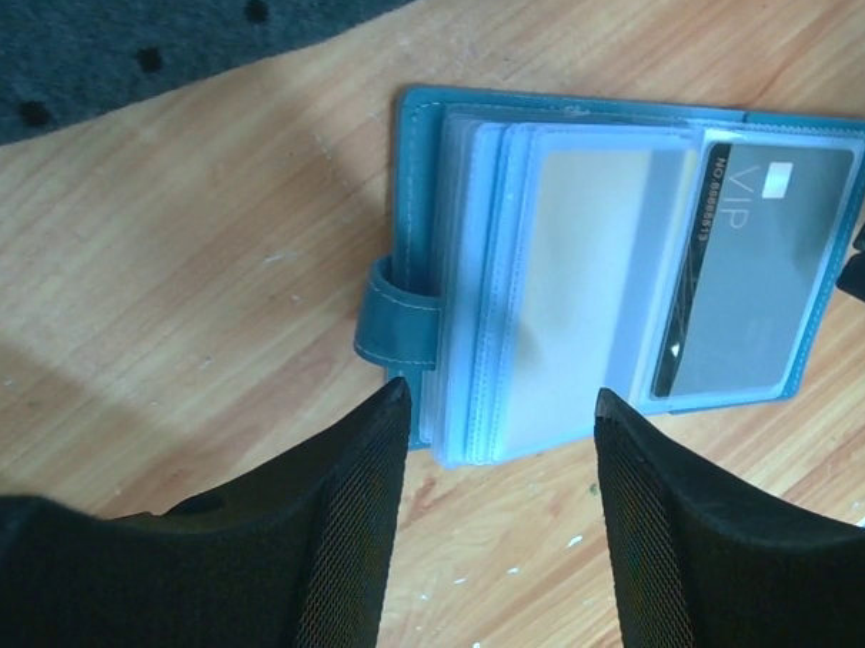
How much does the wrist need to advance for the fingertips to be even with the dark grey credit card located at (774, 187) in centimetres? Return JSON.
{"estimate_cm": 7}

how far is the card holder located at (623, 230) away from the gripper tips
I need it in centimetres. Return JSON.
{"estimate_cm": 5}

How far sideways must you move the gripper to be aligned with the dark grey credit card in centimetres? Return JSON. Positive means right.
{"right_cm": 8}

